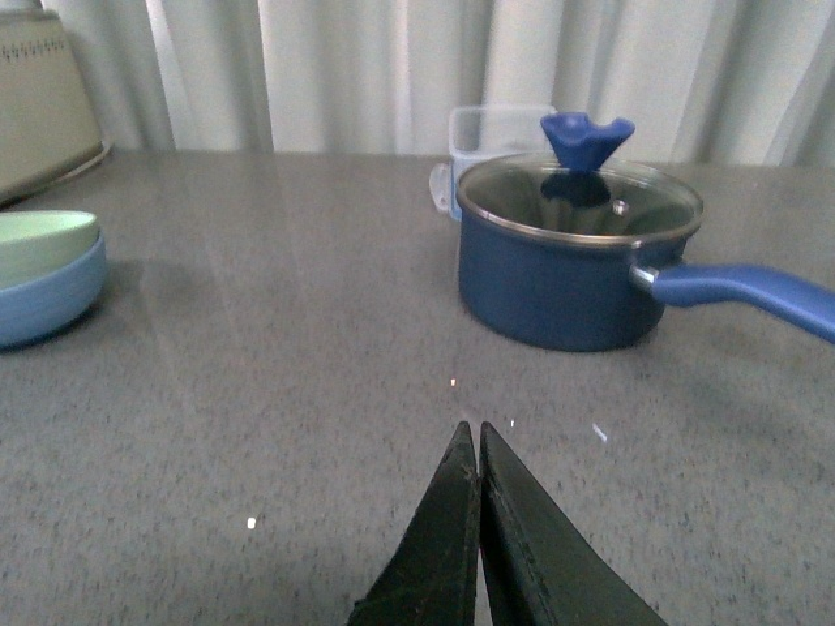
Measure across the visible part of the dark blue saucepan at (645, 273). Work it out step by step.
True size ≈ 12.4 cm
Edge pixels: (645, 167), (645, 333)
Apparent size = 333 - 167 = 166 px
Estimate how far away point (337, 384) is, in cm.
33.3
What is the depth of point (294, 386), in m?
0.330
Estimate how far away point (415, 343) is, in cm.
36.8
